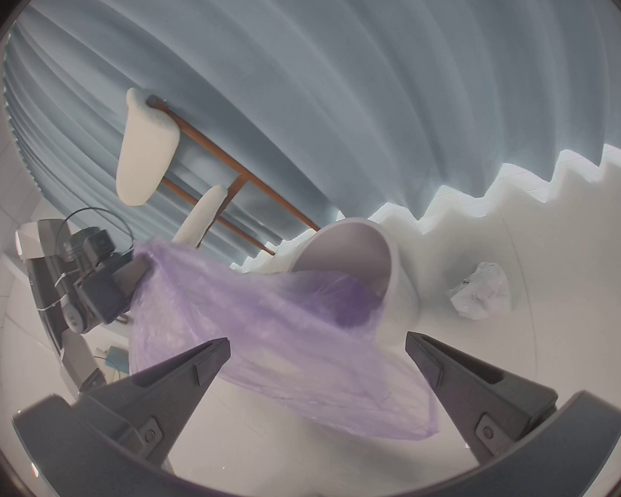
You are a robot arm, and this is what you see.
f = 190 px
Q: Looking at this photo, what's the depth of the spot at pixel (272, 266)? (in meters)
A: About 0.871m from the camera.
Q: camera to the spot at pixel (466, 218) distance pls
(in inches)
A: It's about 15.7in away.
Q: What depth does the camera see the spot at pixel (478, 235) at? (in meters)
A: The camera is 0.360m from the spot at pixel (478, 235).
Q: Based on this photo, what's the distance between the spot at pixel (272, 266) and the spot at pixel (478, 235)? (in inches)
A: About 30.7in, straight-line.
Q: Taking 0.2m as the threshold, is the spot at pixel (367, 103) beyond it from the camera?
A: yep
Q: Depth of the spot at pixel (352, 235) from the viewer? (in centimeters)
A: I'd estimate 38.7cm.
